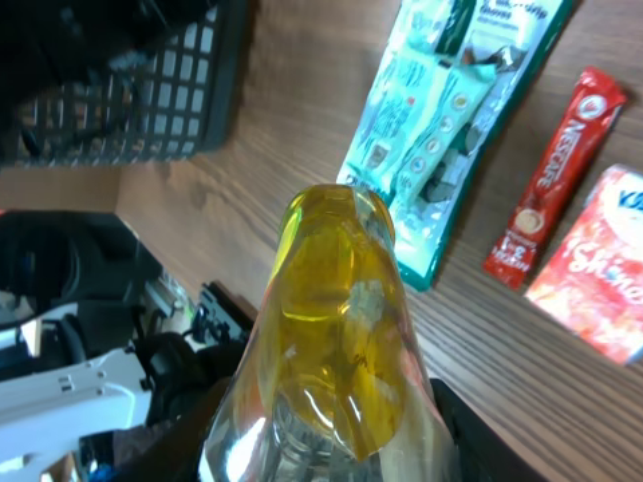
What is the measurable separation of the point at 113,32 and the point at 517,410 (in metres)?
0.373

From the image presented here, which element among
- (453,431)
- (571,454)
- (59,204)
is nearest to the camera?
(453,431)

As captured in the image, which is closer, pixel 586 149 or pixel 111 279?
pixel 586 149

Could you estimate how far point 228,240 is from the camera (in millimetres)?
610

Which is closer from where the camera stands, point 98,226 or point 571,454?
point 571,454

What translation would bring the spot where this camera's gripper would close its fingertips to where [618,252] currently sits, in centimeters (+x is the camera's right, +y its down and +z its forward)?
(12.7, -3.0, 8.9)

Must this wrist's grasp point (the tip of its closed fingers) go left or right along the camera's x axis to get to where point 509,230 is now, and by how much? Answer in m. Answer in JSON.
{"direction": "right", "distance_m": 0.137}

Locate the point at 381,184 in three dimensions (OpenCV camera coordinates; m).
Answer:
(0.053, -0.050, 0.380)

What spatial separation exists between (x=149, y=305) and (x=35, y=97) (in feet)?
8.344

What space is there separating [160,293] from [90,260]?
3.294ft

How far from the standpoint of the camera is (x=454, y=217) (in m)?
0.353

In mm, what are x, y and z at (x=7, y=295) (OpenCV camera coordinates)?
(-1005, 174, 1403)

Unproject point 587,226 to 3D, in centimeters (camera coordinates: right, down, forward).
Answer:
(12.0, -0.6, 19.2)

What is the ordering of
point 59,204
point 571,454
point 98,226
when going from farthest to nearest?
point 98,226 → point 59,204 → point 571,454

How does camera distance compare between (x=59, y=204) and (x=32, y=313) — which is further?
(x=32, y=313)

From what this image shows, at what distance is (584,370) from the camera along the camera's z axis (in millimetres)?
294

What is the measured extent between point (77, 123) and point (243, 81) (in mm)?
206

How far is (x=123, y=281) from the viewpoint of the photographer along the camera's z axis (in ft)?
5.368

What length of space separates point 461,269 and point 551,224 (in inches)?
3.23

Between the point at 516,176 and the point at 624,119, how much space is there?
75 mm

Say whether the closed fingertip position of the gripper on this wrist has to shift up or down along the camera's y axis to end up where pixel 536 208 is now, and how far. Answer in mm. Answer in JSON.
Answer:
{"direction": "up", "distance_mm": 58}

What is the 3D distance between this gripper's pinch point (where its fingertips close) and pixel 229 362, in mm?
433

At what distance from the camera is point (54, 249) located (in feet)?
4.670

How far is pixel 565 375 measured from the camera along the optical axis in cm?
30.3

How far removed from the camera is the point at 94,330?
2.424 m

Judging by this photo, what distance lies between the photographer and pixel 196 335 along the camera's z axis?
0.619 metres

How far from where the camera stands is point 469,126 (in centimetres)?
32.7
